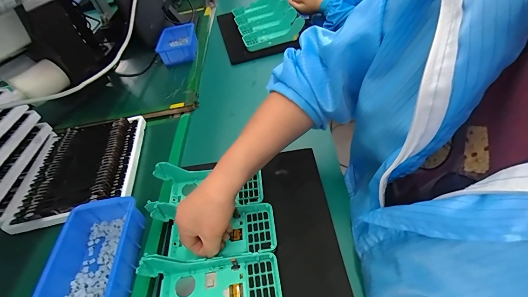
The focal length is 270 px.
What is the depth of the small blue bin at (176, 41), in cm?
77.8
